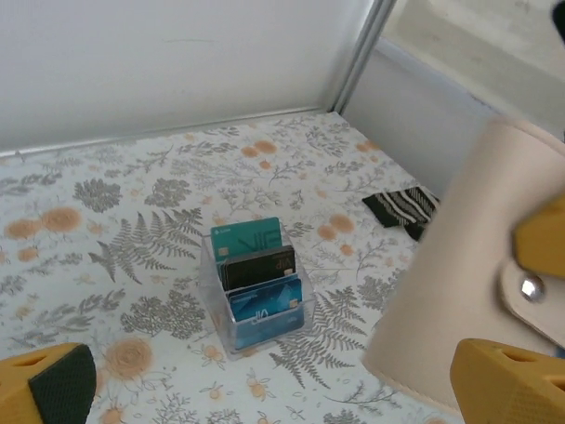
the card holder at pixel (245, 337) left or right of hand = left
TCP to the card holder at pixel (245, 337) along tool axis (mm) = 213
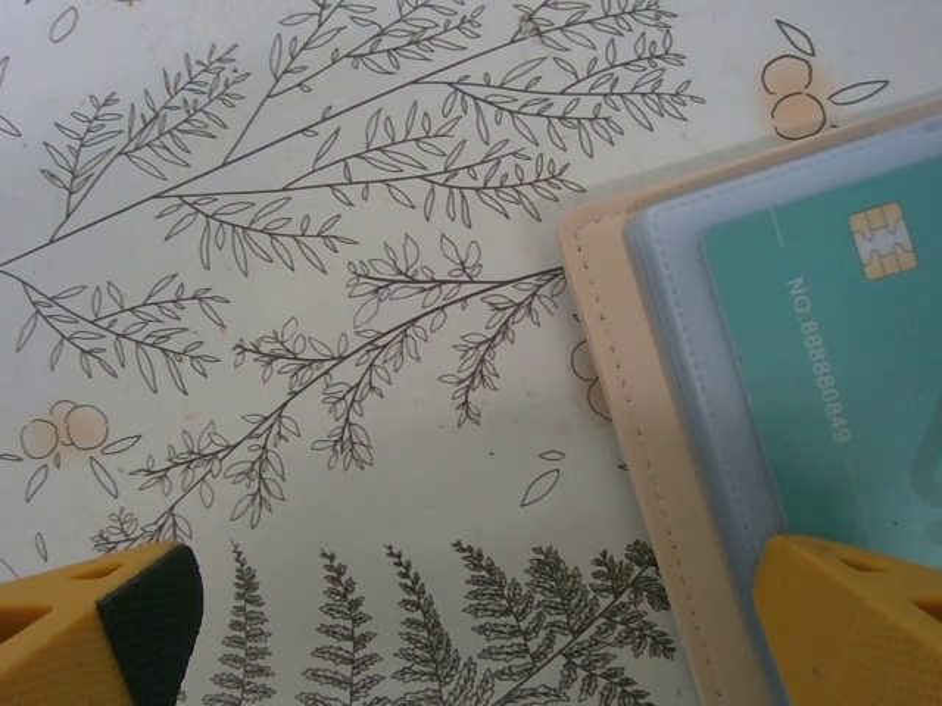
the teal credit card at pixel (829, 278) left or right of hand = right
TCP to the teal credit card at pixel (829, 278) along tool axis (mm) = 26
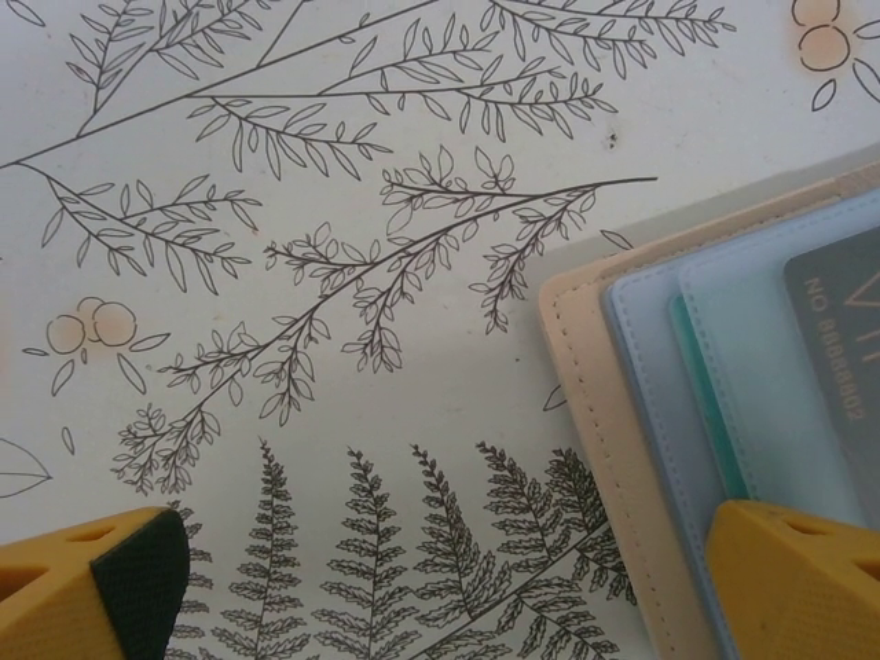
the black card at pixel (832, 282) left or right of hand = right
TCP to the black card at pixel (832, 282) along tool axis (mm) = 20
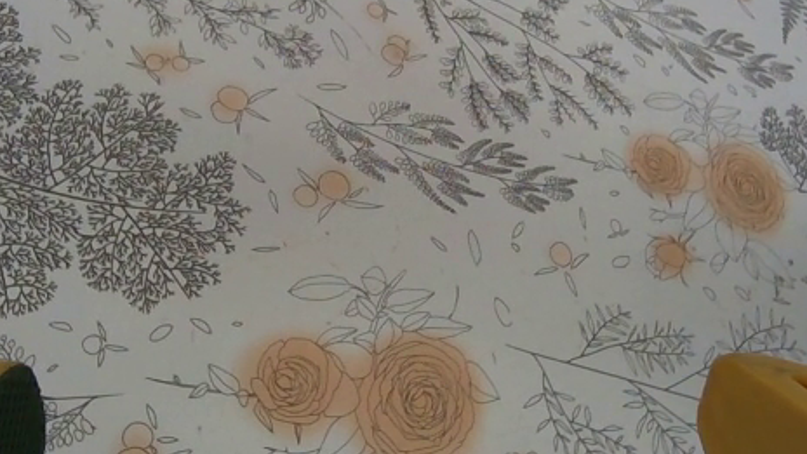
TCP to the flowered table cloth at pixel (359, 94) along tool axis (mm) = 174
